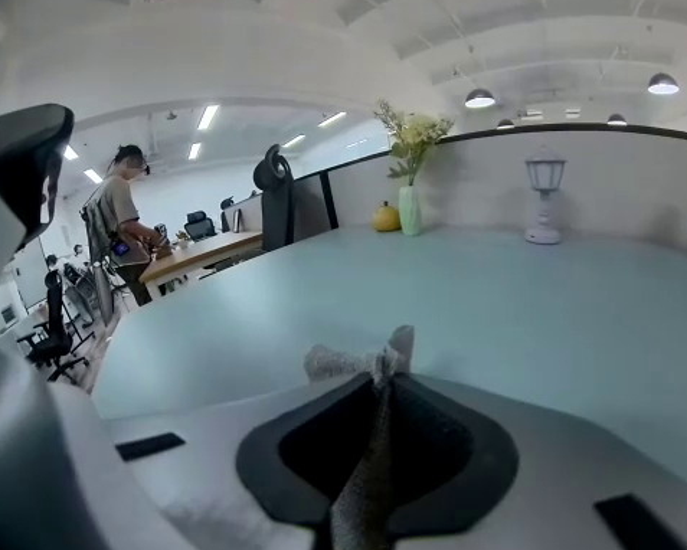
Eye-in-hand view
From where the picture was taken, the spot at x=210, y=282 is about 0.513 metres away.
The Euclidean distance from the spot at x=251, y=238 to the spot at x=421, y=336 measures 1.266 metres.
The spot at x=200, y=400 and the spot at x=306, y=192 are 0.952 metres apart.
